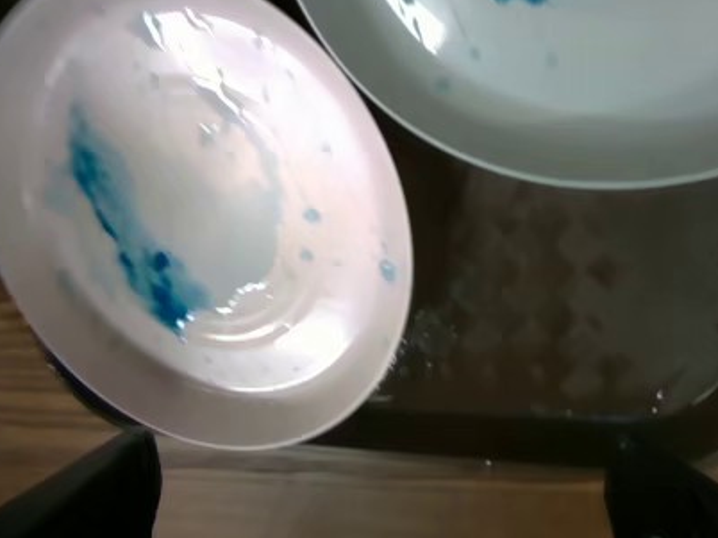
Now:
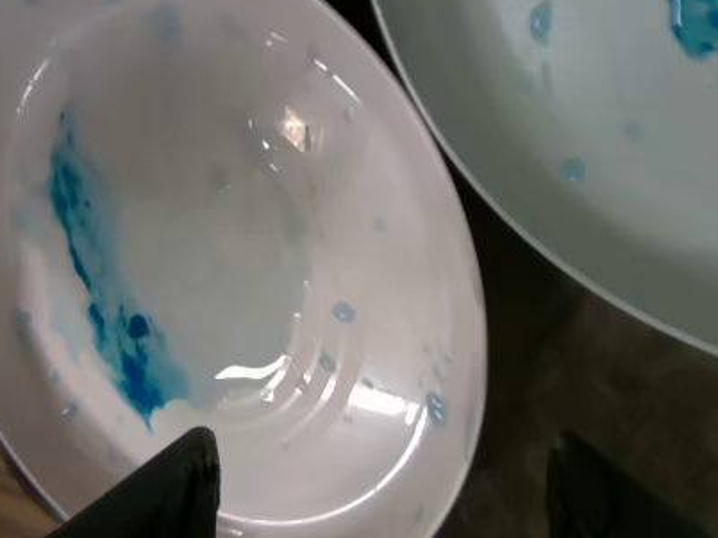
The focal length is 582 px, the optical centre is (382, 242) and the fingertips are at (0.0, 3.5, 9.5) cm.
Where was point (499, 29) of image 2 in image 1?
out of view
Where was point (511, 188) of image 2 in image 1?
[404, 103]
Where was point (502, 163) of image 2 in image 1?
[396, 88]
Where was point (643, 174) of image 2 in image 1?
[487, 81]
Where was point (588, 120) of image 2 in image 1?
[447, 51]
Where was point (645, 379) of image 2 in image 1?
[518, 219]
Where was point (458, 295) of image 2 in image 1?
[385, 186]
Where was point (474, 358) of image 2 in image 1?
[403, 228]
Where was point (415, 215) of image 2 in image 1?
[348, 136]
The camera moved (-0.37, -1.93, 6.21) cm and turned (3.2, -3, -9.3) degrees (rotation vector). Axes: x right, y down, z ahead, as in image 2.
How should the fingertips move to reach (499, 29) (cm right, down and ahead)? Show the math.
In image 1: out of view, so can't triangulate
Depth ≈ 12.0 cm
Right of the camera = (x - centre x) · depth / focal length = (499 - 382) · 12.0 / 582 = 2.4 cm
Down from the camera = (y - centre y) · depth / focal length = (29 - 242) · 12.0 / 582 = -4.4 cm
Offset = (right, down, depth) - fingertips = (2.4, -4.4, 12.0) - (0.0, 3.5, 9.5) = (2.4, -7.9, 2.5) cm
Would the fingertips close on that exact spot? no
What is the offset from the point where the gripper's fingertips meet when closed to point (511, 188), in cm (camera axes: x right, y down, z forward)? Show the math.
In image 1: (404, 103)
Lens distortion: small
Without the rotation = (404, 103) rotated by (-3.2, 3, 9.3) degrees = (453, 144)
Disparity in x = 453 - 511 = -58 px
Pixels from centre = 453 - 382 = 71 px
Depth = (focal length · move right - pixels from centre · move ahead) / disparity = (582 · (-0.37) - 71 · 6.21) / (-58) = (-215.34 - 440.91) / (-58) = -656.25 / (-58) = 11.3 cm
Right of the camera = (x - centre x) · depth / focal length = (511 - 382) · 11.3 / 582 = 2.5 cm
Down from the camera = (y - centre y) · depth / focal length = (188 - 242) · 11.3 / 582 = -1.0 cm
Offset = (right, down, depth) - fingertips = (2.5, -1.0, 11.3) - (0.0, 3.5, 9.5) = (2.5, -4.5, 1.8) cm
Would the fingertips close on that exact spot? no
